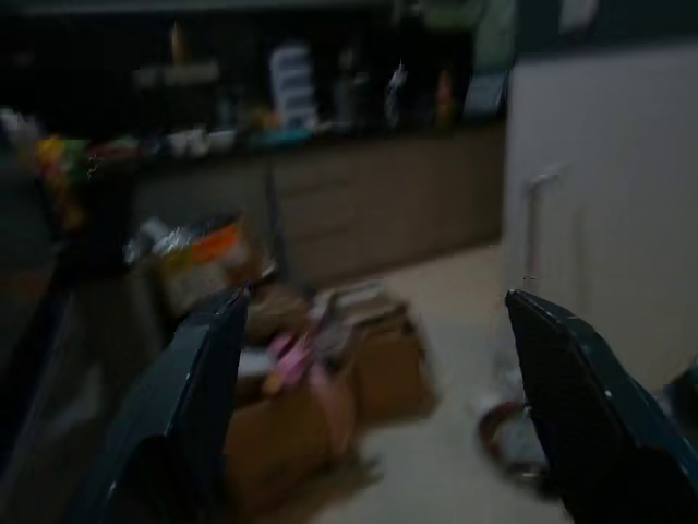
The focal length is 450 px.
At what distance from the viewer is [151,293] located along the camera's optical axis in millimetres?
1036

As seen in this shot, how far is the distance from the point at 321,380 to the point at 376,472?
0.23m

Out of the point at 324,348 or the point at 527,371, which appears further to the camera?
the point at 324,348

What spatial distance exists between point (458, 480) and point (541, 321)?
35.54 inches

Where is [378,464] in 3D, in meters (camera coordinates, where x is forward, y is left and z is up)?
(0.924, -0.055, -0.424)

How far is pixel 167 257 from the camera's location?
3.516 ft

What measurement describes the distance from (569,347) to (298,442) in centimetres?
85.2

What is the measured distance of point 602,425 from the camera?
0.226 feet

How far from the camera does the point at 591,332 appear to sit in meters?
0.08

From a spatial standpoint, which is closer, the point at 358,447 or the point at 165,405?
the point at 165,405

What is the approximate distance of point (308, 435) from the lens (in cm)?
86.0

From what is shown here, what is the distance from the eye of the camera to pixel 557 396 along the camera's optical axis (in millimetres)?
83

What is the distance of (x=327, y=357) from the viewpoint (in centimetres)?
94.9

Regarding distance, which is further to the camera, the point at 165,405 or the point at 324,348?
the point at 324,348

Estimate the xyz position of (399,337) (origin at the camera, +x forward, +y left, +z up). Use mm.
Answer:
(1009, -107, -173)

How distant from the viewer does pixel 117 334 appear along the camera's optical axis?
0.95 metres

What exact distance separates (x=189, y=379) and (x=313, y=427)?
84.9 centimetres

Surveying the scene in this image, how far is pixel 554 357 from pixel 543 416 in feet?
0.04

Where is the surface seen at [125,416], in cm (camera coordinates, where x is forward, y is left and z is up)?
(6.7, 3.4, -2.3)

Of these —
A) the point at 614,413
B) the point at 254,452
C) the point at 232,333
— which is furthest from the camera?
the point at 254,452

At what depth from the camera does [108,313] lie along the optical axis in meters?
0.94

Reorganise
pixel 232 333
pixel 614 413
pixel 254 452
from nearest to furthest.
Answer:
1. pixel 614 413
2. pixel 232 333
3. pixel 254 452

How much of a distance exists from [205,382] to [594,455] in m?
0.07
